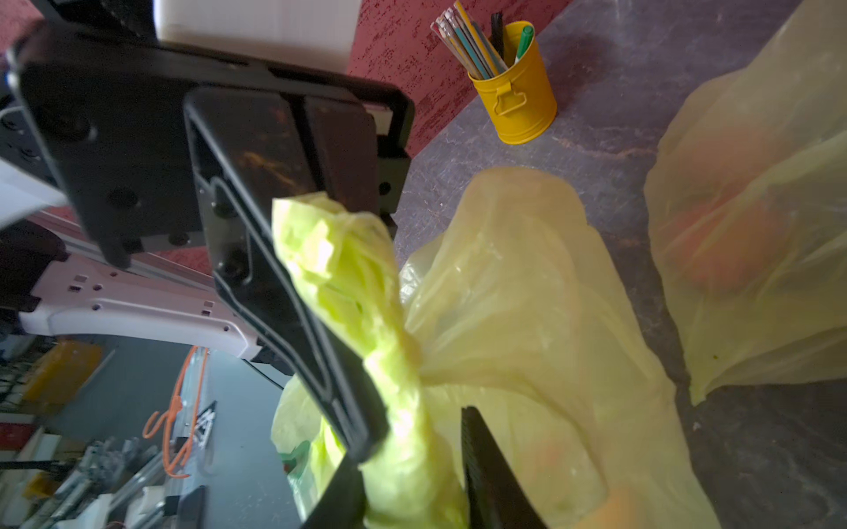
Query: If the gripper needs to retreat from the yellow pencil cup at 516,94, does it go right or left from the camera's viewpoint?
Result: left
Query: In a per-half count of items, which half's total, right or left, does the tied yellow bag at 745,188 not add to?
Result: left
